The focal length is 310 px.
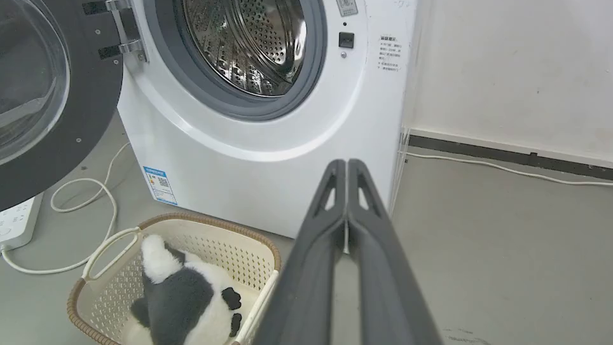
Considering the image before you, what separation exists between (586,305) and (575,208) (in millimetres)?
316

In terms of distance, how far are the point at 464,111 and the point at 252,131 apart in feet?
2.218

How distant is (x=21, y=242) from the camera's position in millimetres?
801

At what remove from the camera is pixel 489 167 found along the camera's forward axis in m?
0.950

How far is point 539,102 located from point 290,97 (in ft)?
2.475

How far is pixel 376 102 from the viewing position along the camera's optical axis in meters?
0.455

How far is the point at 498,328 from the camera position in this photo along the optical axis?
1.864ft

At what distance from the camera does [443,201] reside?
0.847 m

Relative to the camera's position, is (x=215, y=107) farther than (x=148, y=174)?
No

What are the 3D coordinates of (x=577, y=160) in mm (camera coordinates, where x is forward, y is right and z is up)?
(853, 821, 34)

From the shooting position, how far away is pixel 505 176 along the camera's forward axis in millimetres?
914

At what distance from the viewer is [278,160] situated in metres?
0.603

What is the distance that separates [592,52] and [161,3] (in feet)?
3.289

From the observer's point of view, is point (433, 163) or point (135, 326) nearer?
point (135, 326)

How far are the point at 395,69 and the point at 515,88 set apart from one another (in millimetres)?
631

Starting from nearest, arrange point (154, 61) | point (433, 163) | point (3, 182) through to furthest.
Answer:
1. point (3, 182)
2. point (154, 61)
3. point (433, 163)

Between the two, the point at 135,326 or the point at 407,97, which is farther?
the point at 135,326

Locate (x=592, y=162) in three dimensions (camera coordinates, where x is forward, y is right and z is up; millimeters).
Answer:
(837, 859, 26)

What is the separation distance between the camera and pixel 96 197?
0.936 metres

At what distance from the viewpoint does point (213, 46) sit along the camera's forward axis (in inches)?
26.97

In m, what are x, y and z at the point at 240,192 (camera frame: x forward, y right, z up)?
(0.703, -0.141, -0.042)

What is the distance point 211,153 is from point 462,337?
60.1 centimetres

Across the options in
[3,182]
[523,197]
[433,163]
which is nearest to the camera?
[3,182]
